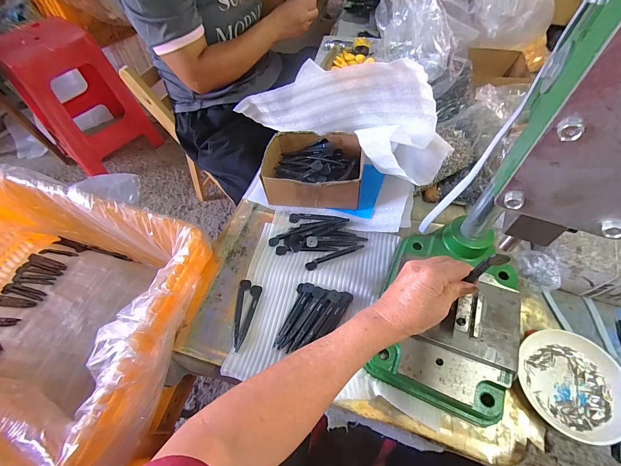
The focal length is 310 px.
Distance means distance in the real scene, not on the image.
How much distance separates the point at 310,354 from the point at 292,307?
0.468 feet

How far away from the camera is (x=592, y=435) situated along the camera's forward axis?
1.111 feet

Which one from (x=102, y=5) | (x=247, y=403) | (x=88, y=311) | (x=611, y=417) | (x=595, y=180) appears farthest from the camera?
(x=102, y=5)

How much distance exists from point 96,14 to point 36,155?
63.6cm

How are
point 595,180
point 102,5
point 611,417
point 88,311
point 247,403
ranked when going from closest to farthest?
point 595,180, point 247,403, point 611,417, point 88,311, point 102,5

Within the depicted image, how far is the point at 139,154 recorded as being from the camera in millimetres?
1354

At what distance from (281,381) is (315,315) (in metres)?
0.150

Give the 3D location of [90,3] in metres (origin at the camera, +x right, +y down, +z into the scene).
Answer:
(-0.757, -0.790, 1.050)

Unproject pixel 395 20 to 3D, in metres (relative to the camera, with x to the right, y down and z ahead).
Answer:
(0.155, -0.389, 0.575)

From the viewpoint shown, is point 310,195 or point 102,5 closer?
point 310,195

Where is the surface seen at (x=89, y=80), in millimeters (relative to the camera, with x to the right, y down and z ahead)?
(-915, -629, 1256)

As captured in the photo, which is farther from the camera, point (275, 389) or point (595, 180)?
point (275, 389)

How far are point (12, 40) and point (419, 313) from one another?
4.149 feet

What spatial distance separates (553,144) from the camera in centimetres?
17.3

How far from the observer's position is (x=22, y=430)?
335 millimetres

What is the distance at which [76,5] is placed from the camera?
1.017 meters

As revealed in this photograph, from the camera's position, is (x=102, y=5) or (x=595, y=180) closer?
(x=595, y=180)

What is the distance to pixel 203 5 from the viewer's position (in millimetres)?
632

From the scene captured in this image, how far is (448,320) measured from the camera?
0.370 meters

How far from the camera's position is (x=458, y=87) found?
0.539 meters

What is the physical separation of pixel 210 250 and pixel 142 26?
1.574 feet

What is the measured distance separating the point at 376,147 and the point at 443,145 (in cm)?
9.6

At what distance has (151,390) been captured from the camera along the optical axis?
38.3 cm
